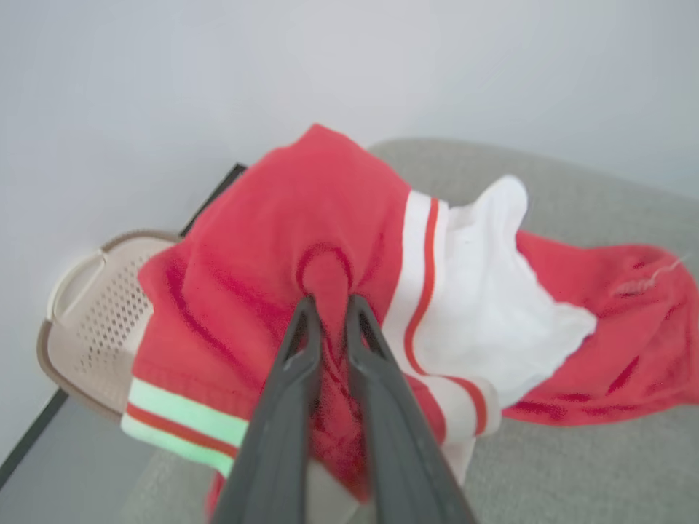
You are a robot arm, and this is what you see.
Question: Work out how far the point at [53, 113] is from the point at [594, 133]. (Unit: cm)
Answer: 61.9 centimetres.

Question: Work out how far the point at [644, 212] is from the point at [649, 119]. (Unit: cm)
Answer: 11.8 centimetres.

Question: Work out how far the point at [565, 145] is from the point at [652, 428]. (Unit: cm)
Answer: 30.1 centimetres.

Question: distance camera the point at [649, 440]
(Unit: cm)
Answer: 18.4 centimetres.

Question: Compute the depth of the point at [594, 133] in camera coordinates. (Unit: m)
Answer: 0.360 metres.

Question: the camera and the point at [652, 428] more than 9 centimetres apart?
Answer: Yes.

